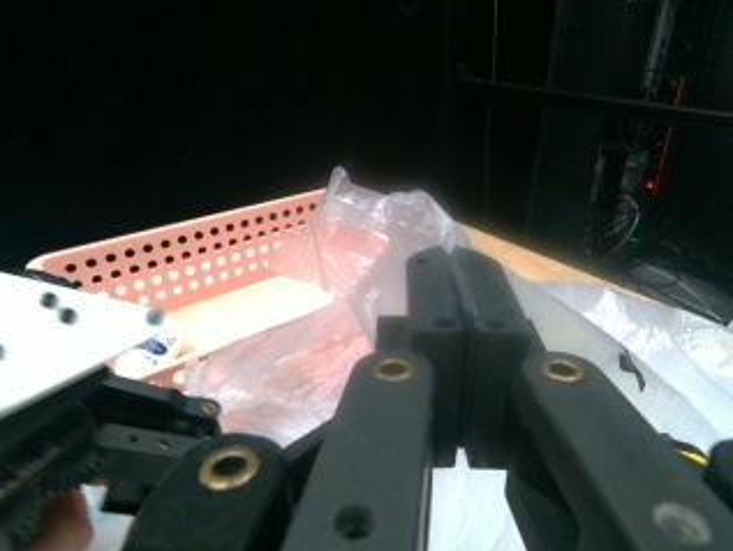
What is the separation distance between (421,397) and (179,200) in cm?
121.7

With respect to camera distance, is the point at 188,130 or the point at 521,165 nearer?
the point at 188,130

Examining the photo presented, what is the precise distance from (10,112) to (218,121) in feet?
1.275

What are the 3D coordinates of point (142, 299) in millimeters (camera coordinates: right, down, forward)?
(-203, 22, 475)

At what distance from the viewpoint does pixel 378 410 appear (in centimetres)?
6.6

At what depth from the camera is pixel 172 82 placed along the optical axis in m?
1.101

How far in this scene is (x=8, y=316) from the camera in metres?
0.150

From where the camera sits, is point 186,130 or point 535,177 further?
point 535,177

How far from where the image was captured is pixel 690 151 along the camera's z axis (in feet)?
5.647

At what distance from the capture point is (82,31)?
971mm

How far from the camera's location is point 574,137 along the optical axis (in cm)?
151.6

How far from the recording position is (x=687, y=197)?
175.6 centimetres

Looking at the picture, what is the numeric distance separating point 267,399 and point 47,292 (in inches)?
7.27

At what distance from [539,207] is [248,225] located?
4.272 feet

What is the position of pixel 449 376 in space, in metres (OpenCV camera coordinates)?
(0.014, 0.017, 0.082)

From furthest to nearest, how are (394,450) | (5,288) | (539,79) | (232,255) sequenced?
(539,79)
(232,255)
(5,288)
(394,450)

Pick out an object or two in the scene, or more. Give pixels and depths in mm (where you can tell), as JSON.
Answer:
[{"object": "basket wall", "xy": [186, 253], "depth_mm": 480}, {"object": "film", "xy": [375, 230]}]

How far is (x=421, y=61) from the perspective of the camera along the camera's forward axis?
1437 millimetres
